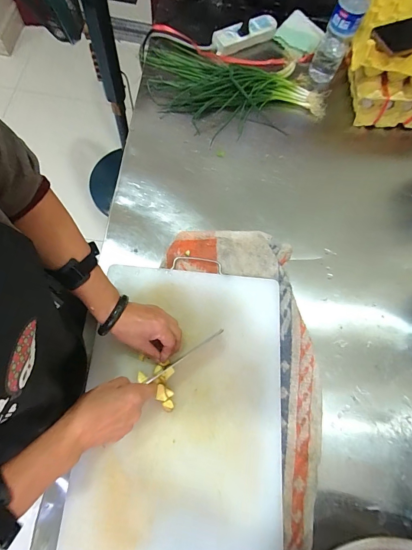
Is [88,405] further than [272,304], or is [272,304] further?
[272,304]

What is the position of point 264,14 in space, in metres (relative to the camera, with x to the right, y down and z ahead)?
(0.153, -0.686, 0.816)

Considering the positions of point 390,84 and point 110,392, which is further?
point 390,84

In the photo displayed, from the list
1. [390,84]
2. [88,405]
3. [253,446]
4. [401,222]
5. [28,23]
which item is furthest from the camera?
[28,23]

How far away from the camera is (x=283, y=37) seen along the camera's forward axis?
818 mm

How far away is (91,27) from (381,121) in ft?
2.737

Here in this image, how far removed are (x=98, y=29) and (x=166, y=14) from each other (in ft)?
0.764

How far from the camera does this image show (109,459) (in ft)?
1.551

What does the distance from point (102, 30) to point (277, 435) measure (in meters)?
1.124

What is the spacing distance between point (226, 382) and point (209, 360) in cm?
4.6

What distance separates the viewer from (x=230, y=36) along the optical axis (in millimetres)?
789

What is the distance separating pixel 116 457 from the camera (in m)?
0.475

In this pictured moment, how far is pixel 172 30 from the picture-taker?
2.518ft

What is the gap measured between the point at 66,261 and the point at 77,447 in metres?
0.218

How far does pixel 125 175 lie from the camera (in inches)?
26.13

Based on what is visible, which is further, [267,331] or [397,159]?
[397,159]

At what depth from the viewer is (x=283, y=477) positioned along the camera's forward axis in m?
0.506

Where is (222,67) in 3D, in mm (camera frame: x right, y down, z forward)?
(38, -494, 739)

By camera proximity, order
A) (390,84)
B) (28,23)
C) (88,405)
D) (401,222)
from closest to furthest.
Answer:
(88,405) < (390,84) < (401,222) < (28,23)

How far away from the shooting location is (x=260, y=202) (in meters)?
0.667

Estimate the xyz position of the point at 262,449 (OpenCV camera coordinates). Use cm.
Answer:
(8.9, 27.6, 49.9)

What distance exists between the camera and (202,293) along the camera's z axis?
0.571 meters

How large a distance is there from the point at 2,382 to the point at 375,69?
81.9 cm
